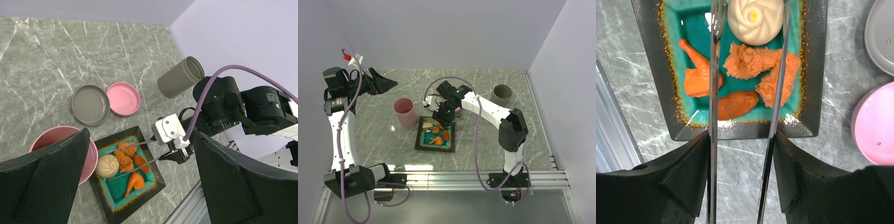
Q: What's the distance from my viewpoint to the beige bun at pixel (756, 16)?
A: 17.2 centimeters from the camera.
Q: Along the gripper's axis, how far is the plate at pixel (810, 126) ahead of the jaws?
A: 5.6 centimeters along the approach axis.
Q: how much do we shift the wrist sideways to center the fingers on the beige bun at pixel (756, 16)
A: 1.2 centimeters to the right or so.
